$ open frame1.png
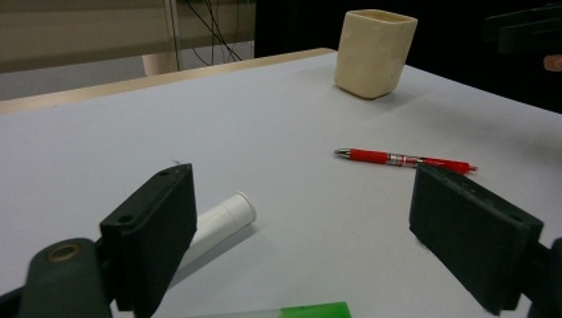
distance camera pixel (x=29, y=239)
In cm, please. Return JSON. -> {"value_cm": 20.0}
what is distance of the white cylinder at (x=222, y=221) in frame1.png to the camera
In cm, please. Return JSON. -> {"value_cm": 20.2}
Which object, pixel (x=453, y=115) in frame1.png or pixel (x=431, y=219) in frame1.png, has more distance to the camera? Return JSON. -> {"value": "pixel (x=453, y=115) in frame1.png"}
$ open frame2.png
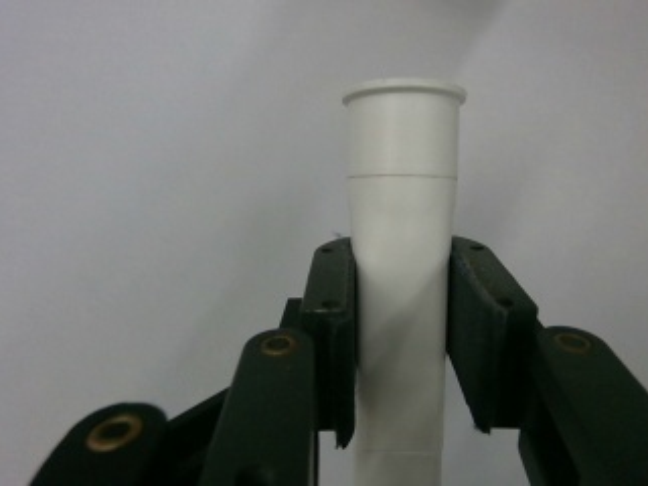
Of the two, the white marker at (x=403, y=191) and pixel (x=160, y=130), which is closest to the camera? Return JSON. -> {"value": "white marker at (x=403, y=191)"}
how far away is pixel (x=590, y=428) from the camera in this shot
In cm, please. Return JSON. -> {"value_cm": 4.9}
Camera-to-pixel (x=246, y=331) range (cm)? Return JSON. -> {"value_cm": 16.5}
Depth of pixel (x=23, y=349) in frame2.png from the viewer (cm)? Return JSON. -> {"value_cm": 18.2}
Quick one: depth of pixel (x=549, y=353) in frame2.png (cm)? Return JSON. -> {"value_cm": 6.3}
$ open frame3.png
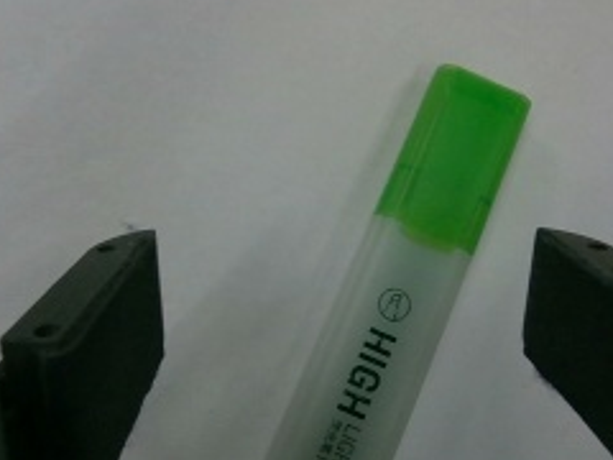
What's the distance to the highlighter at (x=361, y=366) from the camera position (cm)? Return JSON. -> {"value_cm": 12.9}
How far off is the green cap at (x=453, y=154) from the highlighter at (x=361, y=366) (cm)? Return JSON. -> {"value_cm": 5.4}
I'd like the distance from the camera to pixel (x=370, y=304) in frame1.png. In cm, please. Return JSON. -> {"value_cm": 18.3}
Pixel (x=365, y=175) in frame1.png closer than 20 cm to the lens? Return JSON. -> {"value": false}
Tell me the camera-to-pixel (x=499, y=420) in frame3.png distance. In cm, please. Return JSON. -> {"value_cm": 13.2}
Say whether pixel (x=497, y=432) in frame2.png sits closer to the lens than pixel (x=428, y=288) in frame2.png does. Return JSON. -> {"value": false}
